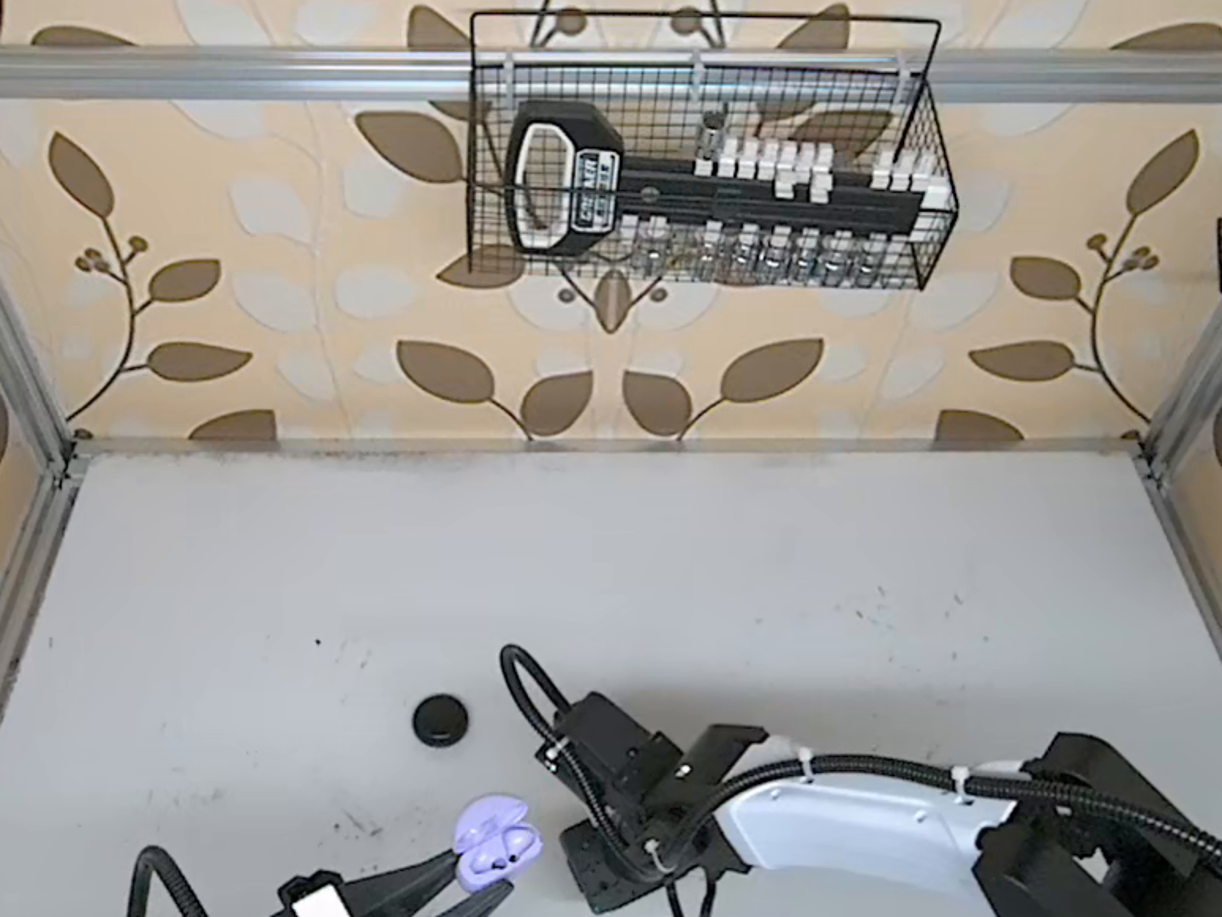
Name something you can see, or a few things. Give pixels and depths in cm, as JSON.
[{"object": "black round earbud case", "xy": [440, 720], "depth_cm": 101.0}, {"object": "black tool in basket", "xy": [569, 187], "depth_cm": 85.3}]
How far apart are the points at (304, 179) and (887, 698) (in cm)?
68.6
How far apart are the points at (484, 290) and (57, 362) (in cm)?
44.7
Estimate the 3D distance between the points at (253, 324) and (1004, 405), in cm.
77.7
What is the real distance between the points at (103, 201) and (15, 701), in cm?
45.4
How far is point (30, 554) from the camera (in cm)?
120.3
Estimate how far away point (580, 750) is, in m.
0.733
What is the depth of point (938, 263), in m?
0.881
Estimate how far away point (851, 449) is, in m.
1.243
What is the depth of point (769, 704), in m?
1.031
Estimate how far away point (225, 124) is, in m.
0.986
